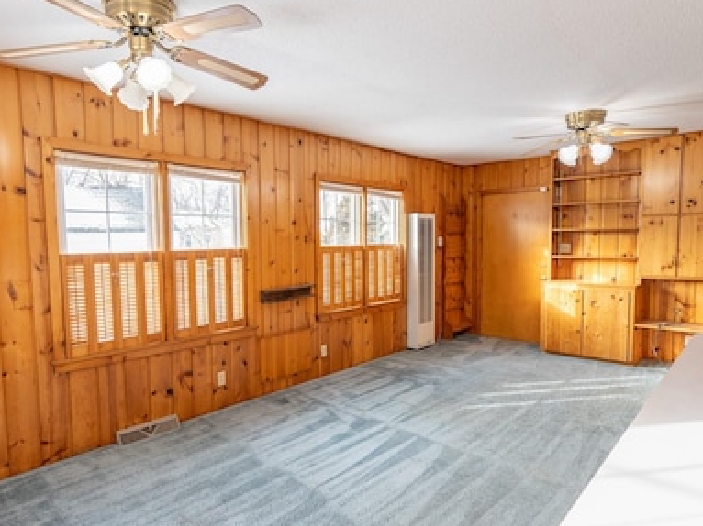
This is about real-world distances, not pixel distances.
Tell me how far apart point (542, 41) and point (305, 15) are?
4.06 ft

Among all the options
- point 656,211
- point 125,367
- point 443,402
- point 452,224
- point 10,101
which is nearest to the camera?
point 10,101

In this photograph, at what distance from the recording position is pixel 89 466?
110 inches

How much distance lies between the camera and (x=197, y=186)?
12.0 ft

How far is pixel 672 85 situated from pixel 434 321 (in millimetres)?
3515

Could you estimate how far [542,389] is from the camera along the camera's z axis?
14.4 feet

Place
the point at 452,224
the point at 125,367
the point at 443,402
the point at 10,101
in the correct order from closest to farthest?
1. the point at 10,101
2. the point at 125,367
3. the point at 443,402
4. the point at 452,224

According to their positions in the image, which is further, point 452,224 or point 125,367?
point 452,224

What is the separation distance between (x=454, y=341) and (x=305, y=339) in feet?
8.08

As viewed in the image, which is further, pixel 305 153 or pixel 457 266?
pixel 457 266

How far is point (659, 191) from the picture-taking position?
5307mm

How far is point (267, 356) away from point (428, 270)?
257 cm

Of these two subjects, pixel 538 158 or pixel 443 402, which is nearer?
pixel 443 402

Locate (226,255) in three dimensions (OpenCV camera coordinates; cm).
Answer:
(-101, -5, 379)

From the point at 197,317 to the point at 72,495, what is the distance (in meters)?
1.44

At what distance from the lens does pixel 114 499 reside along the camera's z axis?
2459mm

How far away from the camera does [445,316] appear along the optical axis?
21.1 feet

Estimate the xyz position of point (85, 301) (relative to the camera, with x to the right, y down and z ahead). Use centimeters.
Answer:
(-172, 25, 297)

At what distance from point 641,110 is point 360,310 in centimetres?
301

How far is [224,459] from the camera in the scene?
9.60 feet

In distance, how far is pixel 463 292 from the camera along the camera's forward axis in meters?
6.77

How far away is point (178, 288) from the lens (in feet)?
11.3

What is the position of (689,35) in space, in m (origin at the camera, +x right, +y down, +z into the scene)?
(1.67, -1.13, 2.58)
